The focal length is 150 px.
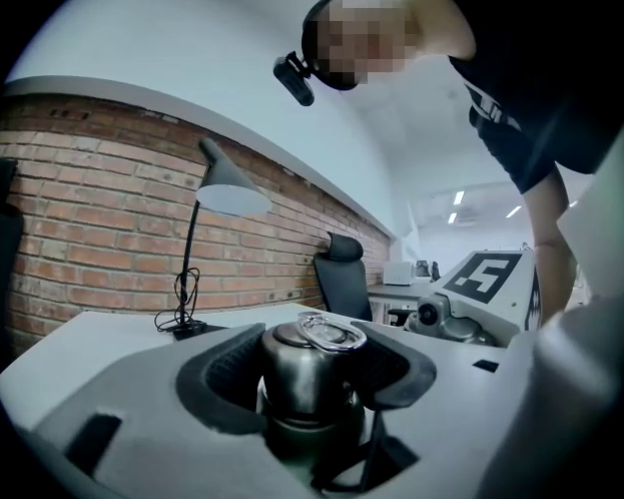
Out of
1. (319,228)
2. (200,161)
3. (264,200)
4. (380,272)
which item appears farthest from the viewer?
(380,272)

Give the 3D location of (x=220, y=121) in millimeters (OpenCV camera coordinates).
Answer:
(-333, -473, 399)

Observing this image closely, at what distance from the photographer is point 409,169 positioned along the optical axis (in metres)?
2.061

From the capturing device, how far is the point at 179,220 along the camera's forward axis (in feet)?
1.308

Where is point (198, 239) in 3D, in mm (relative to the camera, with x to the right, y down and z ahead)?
(-393, -33, 448)

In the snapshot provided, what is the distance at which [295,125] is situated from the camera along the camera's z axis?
65.3 cm

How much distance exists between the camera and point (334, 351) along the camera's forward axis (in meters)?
0.076

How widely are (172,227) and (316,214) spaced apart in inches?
29.45

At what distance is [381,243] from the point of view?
189.9cm

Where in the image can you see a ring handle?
(331,334)

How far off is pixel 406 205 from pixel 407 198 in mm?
119

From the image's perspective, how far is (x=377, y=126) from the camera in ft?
6.087

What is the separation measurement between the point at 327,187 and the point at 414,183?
1981 mm

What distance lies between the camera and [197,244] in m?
0.444

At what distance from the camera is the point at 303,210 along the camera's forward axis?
0.857 m

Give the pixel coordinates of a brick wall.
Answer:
(89, 215)

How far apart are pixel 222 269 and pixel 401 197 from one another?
252.3 cm

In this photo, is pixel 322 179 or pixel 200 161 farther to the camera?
pixel 322 179

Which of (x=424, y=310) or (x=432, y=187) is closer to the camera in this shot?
(x=424, y=310)
